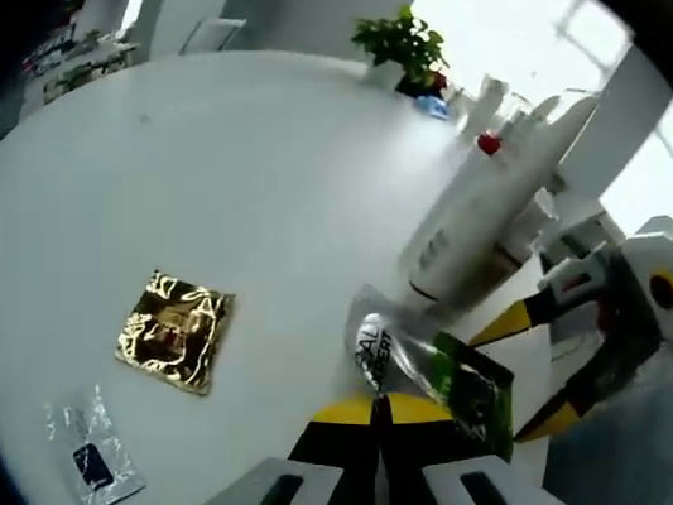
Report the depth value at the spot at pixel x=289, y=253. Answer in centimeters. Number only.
19
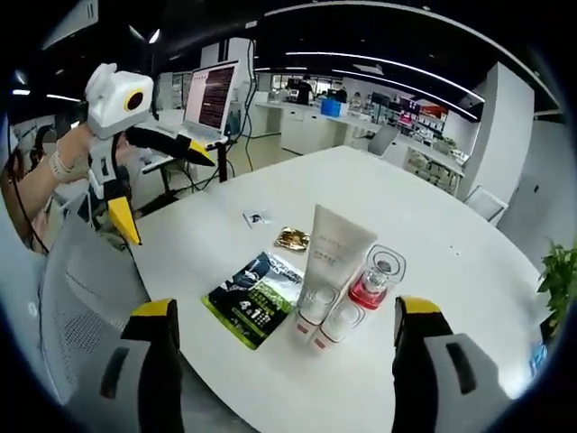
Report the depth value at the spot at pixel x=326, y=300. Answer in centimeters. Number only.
16
